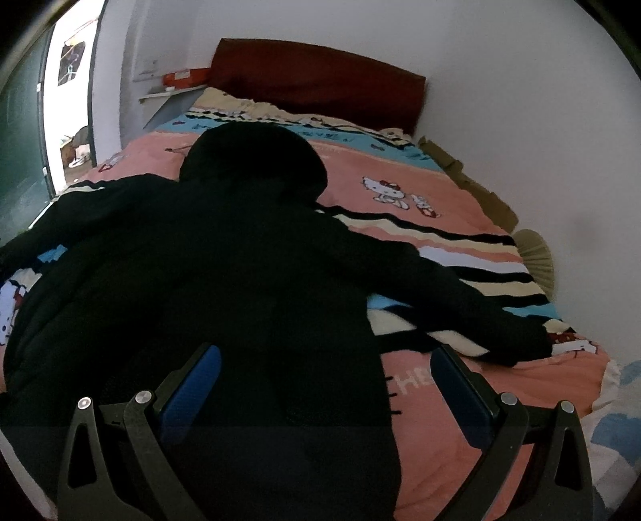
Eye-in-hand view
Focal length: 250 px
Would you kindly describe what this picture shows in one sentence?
A black hooded garment is spread out on a bed with a colourful striped, cartoon-print cover, with the two jaws of an open gripper in the foreground.

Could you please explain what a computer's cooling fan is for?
It moves air through the computer to carry heat away from its components.

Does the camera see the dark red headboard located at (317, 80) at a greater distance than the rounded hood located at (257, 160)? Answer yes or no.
yes

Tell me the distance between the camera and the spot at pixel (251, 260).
~34.0 cm

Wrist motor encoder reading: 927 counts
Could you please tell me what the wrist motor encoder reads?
The wrist motor encoder reads 927 counts.

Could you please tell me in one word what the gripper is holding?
Nothing

